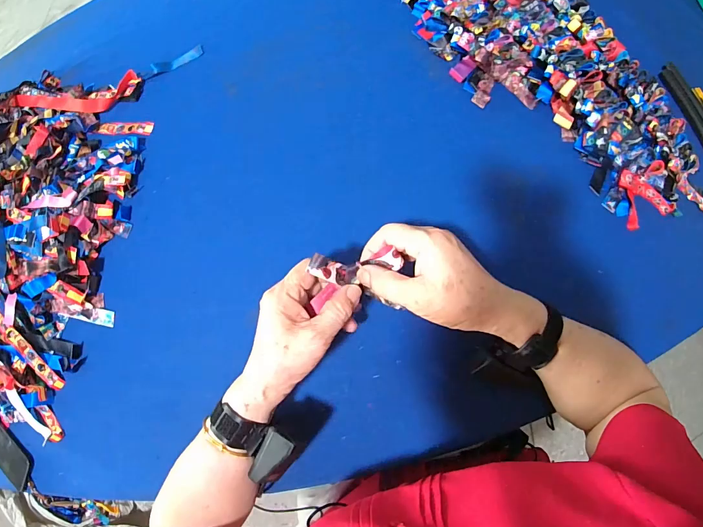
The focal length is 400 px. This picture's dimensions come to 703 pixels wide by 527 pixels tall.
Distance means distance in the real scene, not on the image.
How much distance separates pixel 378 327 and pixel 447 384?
9.5 centimetres

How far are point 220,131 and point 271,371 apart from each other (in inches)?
13.24

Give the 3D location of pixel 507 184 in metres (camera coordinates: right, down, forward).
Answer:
(0.189, -0.092, 0.446)

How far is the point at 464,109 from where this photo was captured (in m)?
0.475

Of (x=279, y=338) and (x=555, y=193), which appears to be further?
(x=555, y=193)

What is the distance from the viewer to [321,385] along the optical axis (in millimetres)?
405

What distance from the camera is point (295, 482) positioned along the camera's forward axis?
15.33 inches

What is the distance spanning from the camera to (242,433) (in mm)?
332

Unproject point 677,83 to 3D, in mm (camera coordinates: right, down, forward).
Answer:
(582, -297, 459)

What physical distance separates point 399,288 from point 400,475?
274 millimetres

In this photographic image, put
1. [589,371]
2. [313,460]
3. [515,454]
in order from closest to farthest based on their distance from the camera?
[589,371]
[313,460]
[515,454]

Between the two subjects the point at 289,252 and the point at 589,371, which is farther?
the point at 289,252

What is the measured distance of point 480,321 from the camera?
0.315 metres

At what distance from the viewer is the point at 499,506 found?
24.1cm

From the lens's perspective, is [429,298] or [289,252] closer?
[429,298]

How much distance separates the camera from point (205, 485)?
0.320 meters

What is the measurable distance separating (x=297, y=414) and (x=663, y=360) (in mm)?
1292

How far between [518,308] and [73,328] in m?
0.528

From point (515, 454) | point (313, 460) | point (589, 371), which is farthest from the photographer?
point (515, 454)

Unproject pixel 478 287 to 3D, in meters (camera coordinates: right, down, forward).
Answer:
(0.103, 0.020, 0.311)

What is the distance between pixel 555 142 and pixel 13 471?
35.76 inches

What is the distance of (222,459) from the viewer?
12.92 inches

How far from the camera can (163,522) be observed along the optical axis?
0.313 meters
